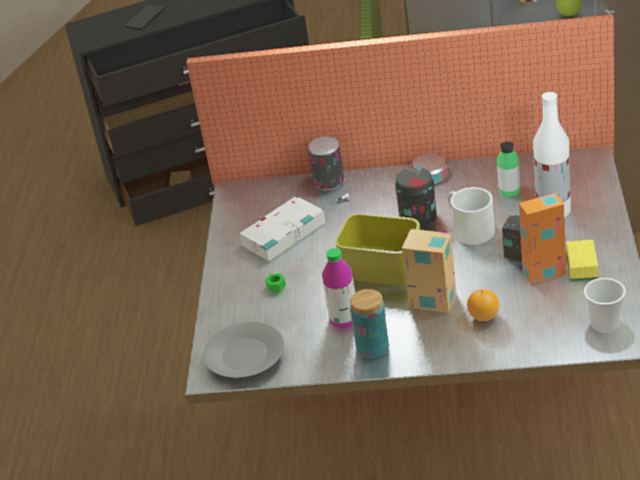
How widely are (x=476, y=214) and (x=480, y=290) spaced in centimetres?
23.4

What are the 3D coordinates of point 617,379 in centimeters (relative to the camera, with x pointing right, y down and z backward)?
(79.8, 37.4, -370.9)

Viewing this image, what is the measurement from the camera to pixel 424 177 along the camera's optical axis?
308.0cm

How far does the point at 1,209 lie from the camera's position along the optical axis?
474.2 centimetres

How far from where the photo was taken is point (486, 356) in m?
2.768

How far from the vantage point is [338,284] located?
282.1cm

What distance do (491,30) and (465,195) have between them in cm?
38.3

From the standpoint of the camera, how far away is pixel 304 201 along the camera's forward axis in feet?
10.522

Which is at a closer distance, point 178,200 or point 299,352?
point 299,352

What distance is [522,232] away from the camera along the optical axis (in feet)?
9.442

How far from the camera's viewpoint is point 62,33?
224.93 inches

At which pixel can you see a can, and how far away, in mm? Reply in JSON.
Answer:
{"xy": [326, 163], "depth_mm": 3242}

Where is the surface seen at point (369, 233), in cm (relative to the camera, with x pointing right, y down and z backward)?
(11.0, -1.4, -307.6)

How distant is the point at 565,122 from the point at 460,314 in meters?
0.649

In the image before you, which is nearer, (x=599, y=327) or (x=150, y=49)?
(x=599, y=327)

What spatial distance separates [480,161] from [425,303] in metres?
0.548

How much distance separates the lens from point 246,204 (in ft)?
10.801

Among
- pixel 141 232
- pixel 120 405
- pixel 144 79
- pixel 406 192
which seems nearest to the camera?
pixel 406 192
